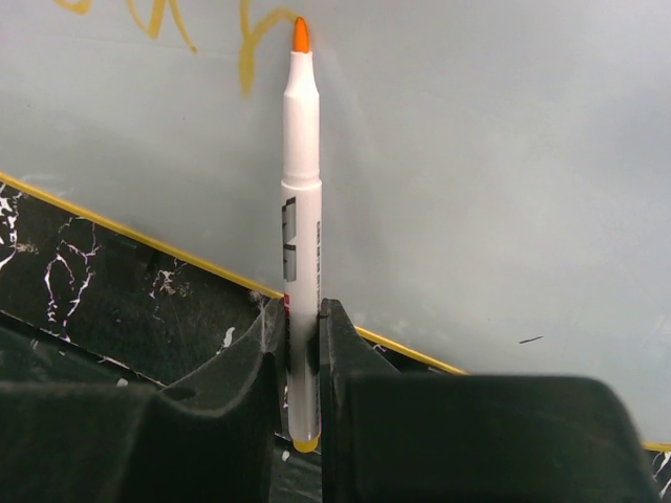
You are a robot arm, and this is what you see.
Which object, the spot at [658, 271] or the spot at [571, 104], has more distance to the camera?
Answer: spot at [658, 271]
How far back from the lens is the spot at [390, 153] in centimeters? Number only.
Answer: 11.5
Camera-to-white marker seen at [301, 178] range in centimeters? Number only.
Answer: 10.8
